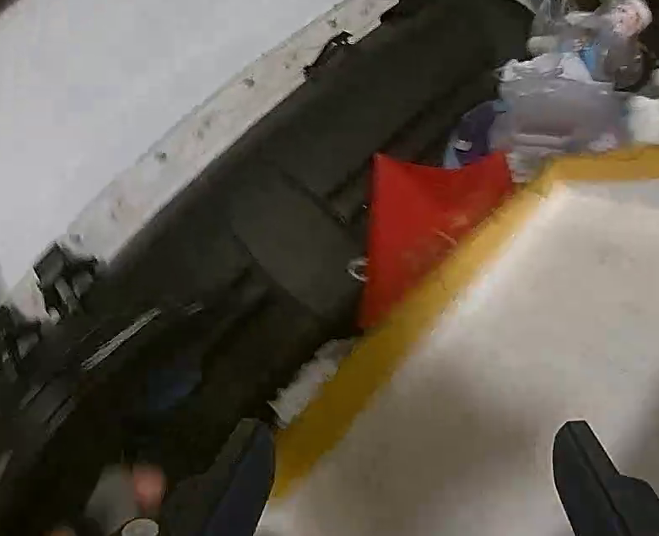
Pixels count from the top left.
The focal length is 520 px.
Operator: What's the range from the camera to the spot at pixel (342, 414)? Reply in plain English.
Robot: It's roughly 25.3 cm from the lens.
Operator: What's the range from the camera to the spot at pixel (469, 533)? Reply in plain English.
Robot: It's roughly 18.7 cm from the lens.
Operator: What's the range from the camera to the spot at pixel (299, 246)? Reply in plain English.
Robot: It's roughly 108.7 cm from the lens.
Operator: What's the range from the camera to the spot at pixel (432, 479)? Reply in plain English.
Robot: It's roughly 21.7 cm from the lens.
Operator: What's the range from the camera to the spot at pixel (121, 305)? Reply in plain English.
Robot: It's roughly 108.2 cm from the lens.
